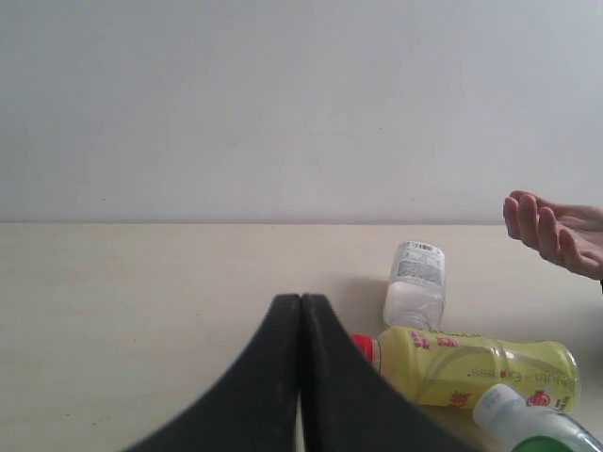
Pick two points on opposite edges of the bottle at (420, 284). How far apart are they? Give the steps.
Physical size ≈ 5.8 cm
Edges: (389, 282), (444, 287)
Apparent size = √((444 - 389)² + (287 - 282)²) = 55 px
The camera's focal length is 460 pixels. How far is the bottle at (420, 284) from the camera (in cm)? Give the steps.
Depth = focal length × physical size / apparent size = 460 × 5.8 / 55 = 48.5 cm
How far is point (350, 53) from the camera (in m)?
0.668
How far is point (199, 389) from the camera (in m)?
0.396
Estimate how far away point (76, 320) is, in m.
0.460
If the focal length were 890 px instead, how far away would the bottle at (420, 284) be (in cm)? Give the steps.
Depth = focal length × physical size / apparent size = 890 × 5.8 / 55 = 93.9 cm
